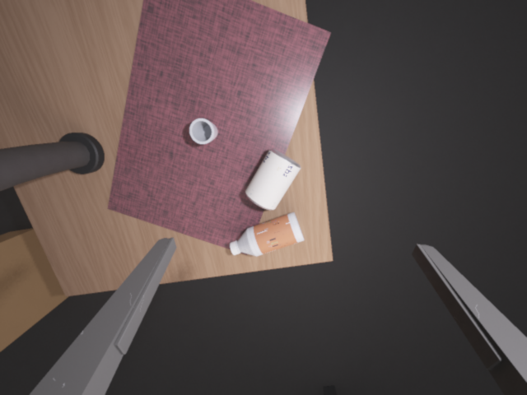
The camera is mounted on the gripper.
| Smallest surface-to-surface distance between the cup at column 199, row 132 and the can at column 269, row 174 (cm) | 11 centimetres |
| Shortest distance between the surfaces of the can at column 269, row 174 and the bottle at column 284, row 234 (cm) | 3 centimetres |
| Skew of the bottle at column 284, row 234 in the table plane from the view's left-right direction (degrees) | 21 deg |
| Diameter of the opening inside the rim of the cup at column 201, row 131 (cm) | 4 centimetres |
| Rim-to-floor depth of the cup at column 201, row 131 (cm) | 6 centimetres |
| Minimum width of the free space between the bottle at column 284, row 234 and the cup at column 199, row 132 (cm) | 20 centimetres |
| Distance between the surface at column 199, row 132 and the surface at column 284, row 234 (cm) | 28 centimetres |
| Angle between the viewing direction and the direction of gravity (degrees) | 16 deg |
